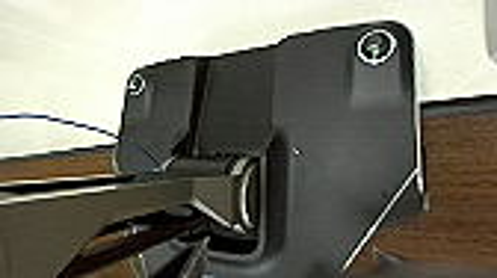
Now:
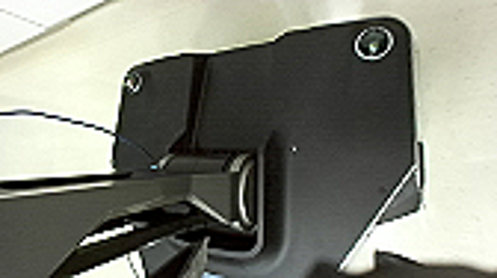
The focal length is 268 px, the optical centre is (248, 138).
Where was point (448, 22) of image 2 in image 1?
[450, 26]
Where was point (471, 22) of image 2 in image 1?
[473, 26]
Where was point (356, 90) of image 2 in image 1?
[358, 93]
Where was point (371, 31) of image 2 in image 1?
[374, 34]
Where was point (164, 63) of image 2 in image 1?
[166, 66]
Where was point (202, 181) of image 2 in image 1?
[205, 185]
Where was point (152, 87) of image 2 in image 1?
[155, 90]
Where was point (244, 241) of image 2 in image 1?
[246, 244]
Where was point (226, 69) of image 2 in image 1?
[228, 72]
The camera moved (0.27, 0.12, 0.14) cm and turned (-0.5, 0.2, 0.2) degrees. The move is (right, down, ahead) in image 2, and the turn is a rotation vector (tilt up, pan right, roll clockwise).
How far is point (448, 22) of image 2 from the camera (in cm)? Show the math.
Same point in image 1: (450, 26)
Lens distortion: small
With the camera's turn undone = (450, 26) rotated by (0.5, -0.2, -0.2) degrees = (449, 23)
Shift in x = 449 - 448 = 1 px, too small to triangulate
Estimated depth ~ 61.3 cm
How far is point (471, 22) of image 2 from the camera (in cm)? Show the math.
Same point in image 1: (473, 26)
Lens distortion: small
With the camera's turn undone = (473, 26) rotated by (0.5, -0.2, -0.2) degrees = (472, 23)
Shift in x = 472 - 471 = 1 px, too small to triangulate
Estimated depth ~ 59.4 cm
